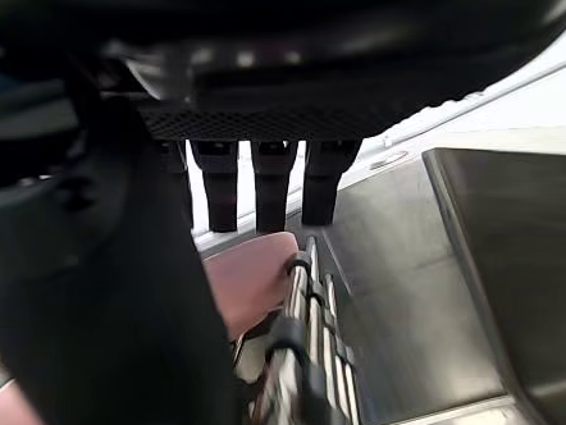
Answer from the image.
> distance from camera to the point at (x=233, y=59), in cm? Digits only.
5
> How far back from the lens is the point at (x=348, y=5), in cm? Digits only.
5
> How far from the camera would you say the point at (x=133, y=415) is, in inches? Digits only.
2
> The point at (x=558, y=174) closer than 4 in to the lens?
no
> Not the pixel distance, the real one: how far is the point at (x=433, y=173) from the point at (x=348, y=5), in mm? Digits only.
246
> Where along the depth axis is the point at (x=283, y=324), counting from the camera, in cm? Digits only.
9
